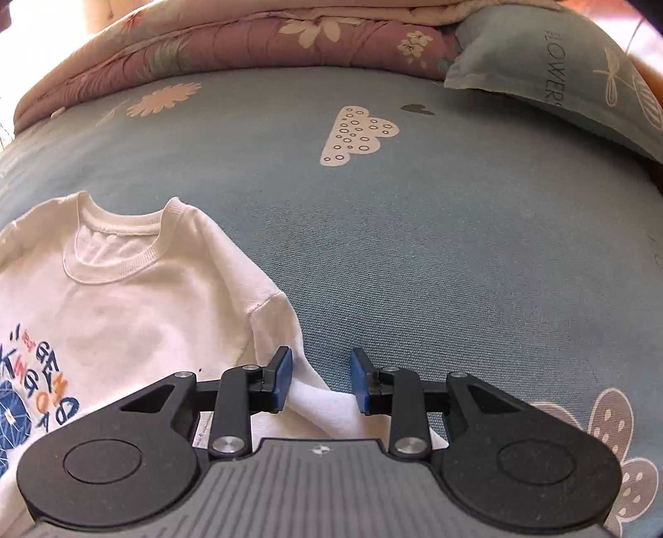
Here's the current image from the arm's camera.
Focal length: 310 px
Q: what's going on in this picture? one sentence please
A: a black and grey gripper is holding or touching part of a white top with a colourful print, laid out on a blue-grey bed with floral bedding at the far side.
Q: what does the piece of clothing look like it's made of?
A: soft knit fabric, maybe cotton
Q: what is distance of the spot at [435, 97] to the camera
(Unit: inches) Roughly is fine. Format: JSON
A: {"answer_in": 14}
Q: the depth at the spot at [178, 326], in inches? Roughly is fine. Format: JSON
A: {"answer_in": 7}
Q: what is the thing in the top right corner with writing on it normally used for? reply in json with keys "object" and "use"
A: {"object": "pillow", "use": "resting your head on while lying down or sleeping"}
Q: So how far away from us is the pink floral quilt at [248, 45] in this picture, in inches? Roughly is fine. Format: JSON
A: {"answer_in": 17}
